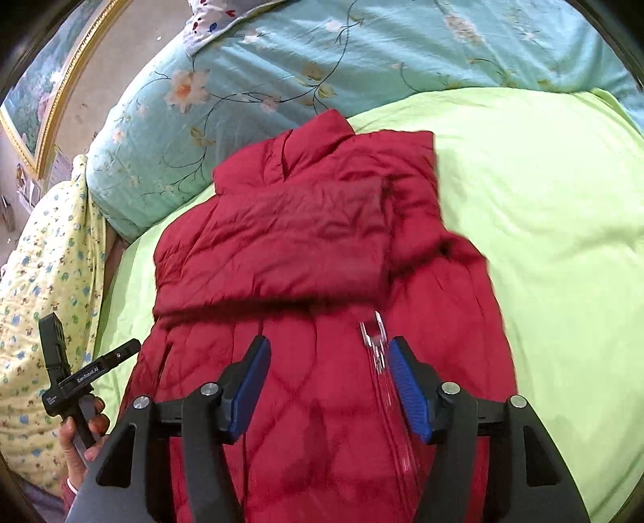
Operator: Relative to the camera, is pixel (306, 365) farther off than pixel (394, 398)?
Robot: Yes.
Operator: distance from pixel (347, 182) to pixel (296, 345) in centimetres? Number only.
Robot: 16.6
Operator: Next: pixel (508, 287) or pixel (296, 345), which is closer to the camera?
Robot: pixel (508, 287)
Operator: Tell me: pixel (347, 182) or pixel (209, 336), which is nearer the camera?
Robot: pixel (347, 182)
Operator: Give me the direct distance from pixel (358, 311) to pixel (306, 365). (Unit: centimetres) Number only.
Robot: 6.6
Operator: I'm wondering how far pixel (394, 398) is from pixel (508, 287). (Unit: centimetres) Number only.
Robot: 13.4
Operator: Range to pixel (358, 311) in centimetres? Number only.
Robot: 20.7
